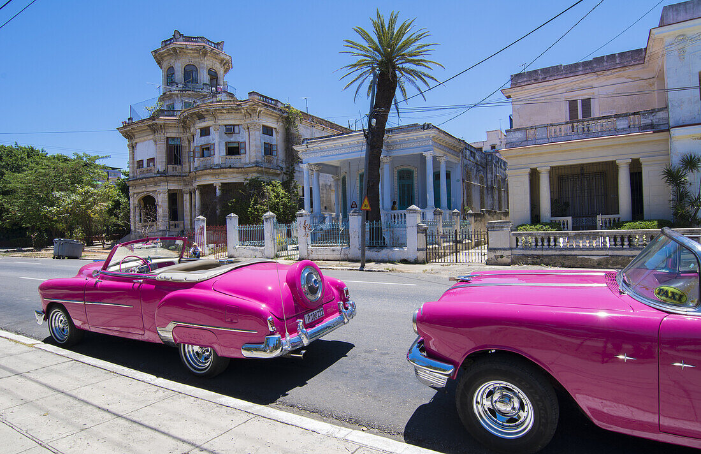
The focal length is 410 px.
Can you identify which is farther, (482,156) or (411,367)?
(482,156)

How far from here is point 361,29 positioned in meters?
18.5

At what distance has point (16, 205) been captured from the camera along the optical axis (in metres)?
35.0

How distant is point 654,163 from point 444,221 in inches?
346

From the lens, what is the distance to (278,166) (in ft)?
104

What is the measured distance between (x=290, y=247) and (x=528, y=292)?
18313mm

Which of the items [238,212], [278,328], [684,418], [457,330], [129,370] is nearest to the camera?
[684,418]

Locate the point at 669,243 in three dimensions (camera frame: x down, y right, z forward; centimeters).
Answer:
(12, 236, 302)

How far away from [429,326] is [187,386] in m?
2.76

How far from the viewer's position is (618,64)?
18.2m

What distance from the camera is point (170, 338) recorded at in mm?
4516

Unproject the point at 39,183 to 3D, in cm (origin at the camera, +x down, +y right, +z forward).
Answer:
(-361, -2609, 3419)

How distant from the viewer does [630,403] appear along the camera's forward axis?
2.49 m

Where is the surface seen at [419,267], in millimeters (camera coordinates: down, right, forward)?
(1515, 2564, 15266)

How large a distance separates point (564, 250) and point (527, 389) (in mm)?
12415

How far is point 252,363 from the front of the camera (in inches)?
198

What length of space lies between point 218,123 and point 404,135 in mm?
15964

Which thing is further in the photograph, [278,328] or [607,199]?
[607,199]

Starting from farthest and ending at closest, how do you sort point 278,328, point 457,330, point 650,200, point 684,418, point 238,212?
1. point 238,212
2. point 650,200
3. point 278,328
4. point 457,330
5. point 684,418

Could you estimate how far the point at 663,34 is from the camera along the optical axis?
15.1 meters

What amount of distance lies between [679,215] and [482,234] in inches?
264

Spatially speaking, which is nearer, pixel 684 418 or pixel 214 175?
pixel 684 418

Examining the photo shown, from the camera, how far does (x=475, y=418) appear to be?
9.74ft
